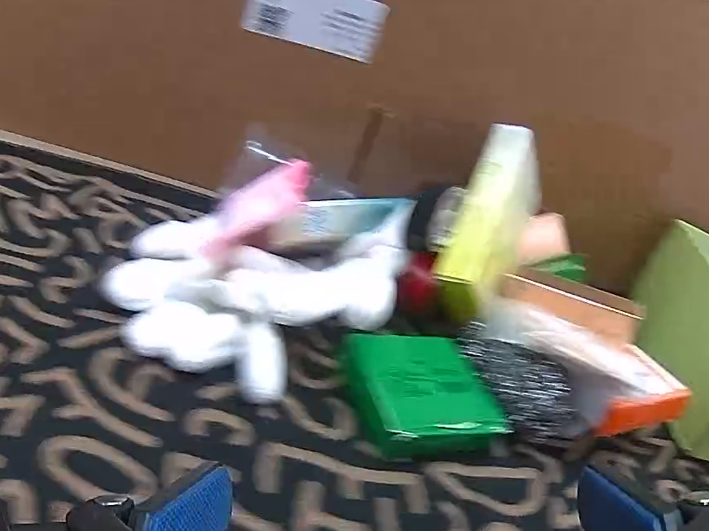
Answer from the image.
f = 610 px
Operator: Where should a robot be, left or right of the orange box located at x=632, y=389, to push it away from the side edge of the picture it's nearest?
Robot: right
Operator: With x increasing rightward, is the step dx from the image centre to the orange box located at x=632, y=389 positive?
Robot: yes
